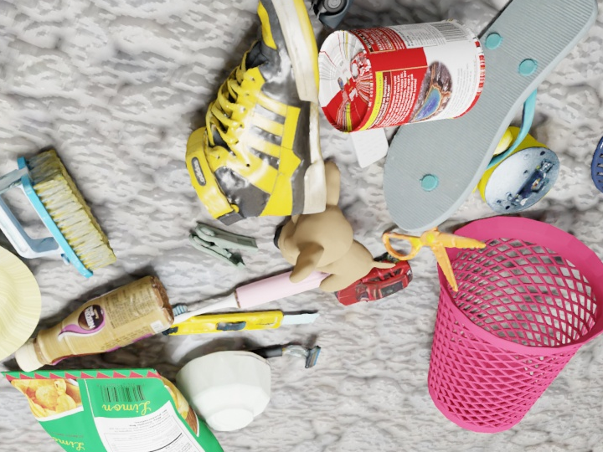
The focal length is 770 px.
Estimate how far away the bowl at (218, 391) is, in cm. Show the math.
Edges: (176, 383), (271, 383)
Physical size across the line of sight ≈ 11.2 cm
Size in the image = 271 - 176 = 95 px
Distance from the camera = focal length · physical size / size in the image = 770 · 11.2 / 95 = 90.8 cm
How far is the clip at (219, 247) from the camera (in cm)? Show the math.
Edges: (190, 229), (256, 250)
Physical size across the line of sight ≈ 7.2 cm
Size in the image = √((256 - 190)² + (250 - 229)²) = 69 px
Distance from the camera = focal length · physical size / size in the image = 770 · 7.2 / 69 = 80.3 cm
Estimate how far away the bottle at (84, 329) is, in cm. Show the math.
Edges: (16, 360), (168, 299)
Physical size across the line of sight ≈ 17.2 cm
Size in the image = √((168 - 16)² + (360 - 299)²) = 164 px
Distance from the camera = focal length · physical size / size in the image = 770 · 17.2 / 164 = 80.8 cm
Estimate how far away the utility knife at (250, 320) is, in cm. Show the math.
Edges: (173, 325), (318, 315)
Physical size across the line of sight ≈ 16.8 cm
Size in the image = √((318 - 173)² + (325 - 315)²) = 145 px
Distance from the camera = focal length · physical size / size in the image = 770 · 16.8 / 145 = 89.2 cm
